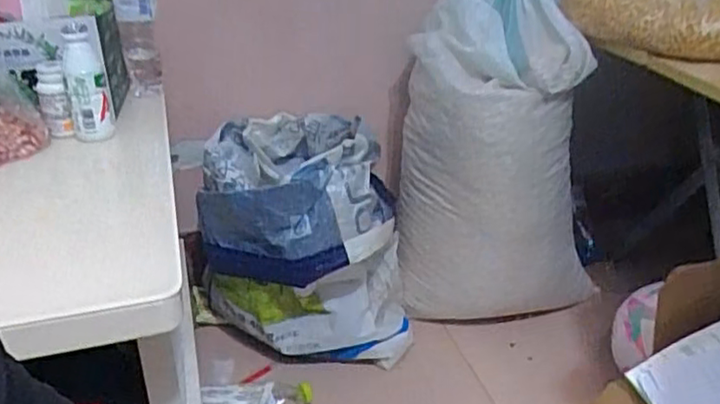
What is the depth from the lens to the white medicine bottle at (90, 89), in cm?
89.3
